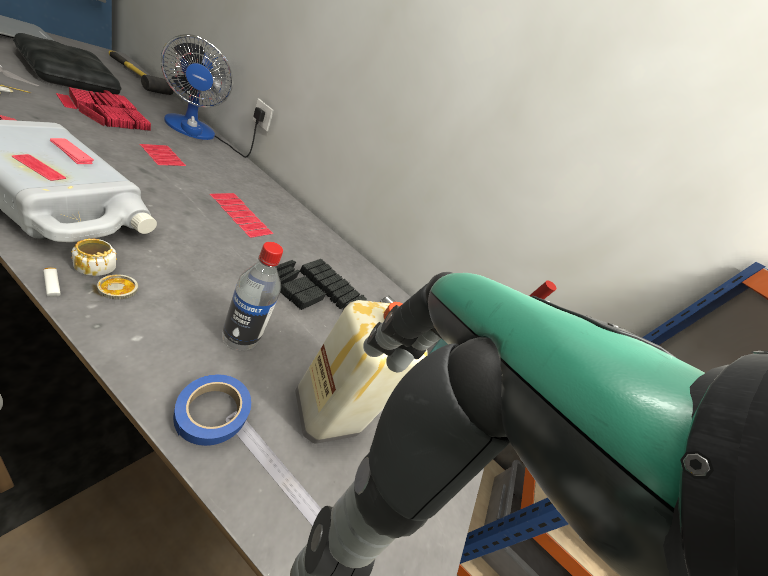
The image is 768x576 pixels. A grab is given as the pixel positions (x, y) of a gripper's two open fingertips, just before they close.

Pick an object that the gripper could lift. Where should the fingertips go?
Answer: [[251, 256], [283, 267]]

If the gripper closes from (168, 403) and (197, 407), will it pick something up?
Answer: Yes

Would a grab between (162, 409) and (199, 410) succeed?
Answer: Yes

